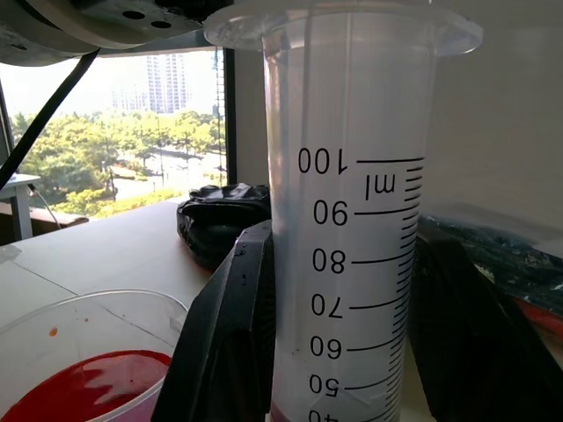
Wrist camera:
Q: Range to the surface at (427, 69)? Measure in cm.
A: 6.7 cm, roughly.
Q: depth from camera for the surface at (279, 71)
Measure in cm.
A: 6.8 cm or so.
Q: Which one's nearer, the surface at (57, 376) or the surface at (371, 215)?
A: The surface at (371, 215) is closer to the camera.
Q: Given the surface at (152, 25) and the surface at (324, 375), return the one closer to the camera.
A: The surface at (324, 375) is closer.
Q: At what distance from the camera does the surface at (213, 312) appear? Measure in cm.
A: 6.2 cm from the camera.
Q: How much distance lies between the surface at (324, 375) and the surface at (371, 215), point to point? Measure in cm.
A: Straight line: 3.9 cm.
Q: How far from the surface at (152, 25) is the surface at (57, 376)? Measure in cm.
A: It comes to 19.3 cm.
